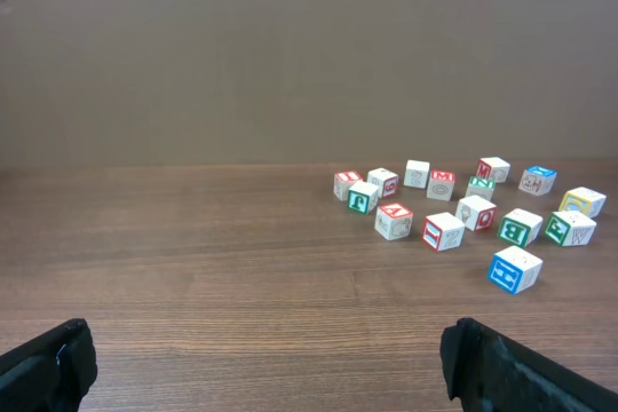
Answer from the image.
Query: From the camera's view, does the green-lettered cube at 521,223 add to the count of things on the gripper's right side? Return JSON.
Result: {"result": "yes"}
Query: If you cut the photo vertically between the green-lettered cube at 521,223 and the dog-picture cube at 394,216, would the dog-picture cube at 394,216 be on the right-hand piece? Return JSON.
Result: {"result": "no"}
